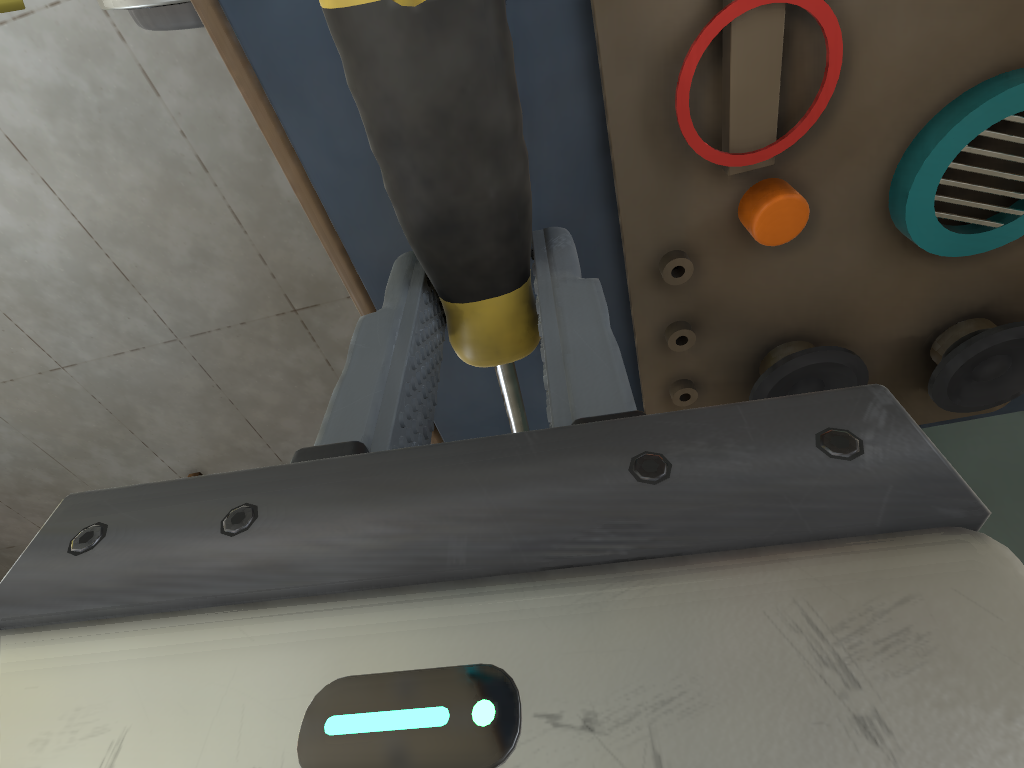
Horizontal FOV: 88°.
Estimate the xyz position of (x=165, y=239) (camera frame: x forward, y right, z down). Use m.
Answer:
(1.099, -0.722, -0.301)

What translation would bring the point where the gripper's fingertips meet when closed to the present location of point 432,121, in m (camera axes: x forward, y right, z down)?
(-0.053, -0.008, -0.016)

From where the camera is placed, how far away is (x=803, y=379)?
0.21 metres

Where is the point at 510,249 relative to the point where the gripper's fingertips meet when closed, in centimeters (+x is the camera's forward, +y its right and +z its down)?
(-3.1, 0.7, 0.2)

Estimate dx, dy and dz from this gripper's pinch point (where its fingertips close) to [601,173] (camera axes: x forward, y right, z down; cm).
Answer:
(2.8, 3.7, -3.9)

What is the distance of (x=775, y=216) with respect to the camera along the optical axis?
168mm

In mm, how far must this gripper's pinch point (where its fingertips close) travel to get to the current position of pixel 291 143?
81

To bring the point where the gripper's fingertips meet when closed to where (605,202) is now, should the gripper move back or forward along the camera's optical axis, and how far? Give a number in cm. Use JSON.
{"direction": "forward", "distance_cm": 3.5}

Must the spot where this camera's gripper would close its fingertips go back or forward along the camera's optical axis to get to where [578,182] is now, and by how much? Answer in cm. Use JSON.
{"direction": "forward", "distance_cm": 3.0}

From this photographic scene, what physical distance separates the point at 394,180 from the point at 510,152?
0.079 ft

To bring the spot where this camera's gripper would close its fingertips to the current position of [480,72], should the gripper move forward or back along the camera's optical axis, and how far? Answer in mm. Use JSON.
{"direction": "back", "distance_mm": 56}

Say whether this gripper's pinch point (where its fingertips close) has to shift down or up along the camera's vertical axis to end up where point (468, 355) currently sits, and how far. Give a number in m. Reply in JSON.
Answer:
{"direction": "down", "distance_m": 0.024}

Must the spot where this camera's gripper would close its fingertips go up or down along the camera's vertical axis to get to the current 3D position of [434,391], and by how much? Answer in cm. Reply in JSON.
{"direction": "down", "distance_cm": 3.4}

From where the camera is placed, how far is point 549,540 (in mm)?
56

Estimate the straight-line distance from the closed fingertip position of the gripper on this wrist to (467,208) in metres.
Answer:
0.04

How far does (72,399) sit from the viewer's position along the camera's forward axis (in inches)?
54.65

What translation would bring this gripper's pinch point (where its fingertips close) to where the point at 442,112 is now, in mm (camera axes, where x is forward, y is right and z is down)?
(-54, -6, -17)

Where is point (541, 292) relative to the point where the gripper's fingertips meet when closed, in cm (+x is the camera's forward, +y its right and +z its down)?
(-3.2, 1.3, 1.2)

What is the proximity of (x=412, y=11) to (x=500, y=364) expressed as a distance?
8.2 centimetres
